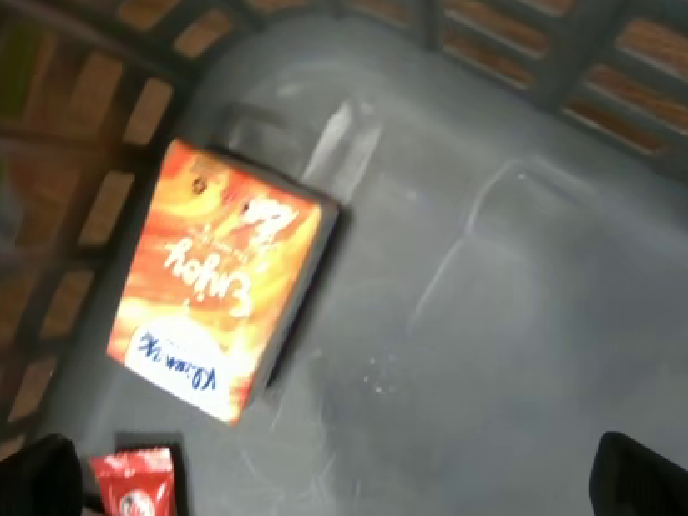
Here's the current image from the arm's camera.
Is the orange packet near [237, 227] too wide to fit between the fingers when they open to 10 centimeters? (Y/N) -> N.
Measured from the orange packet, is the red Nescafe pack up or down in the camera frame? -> Down.
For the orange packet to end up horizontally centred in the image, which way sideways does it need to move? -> Right.
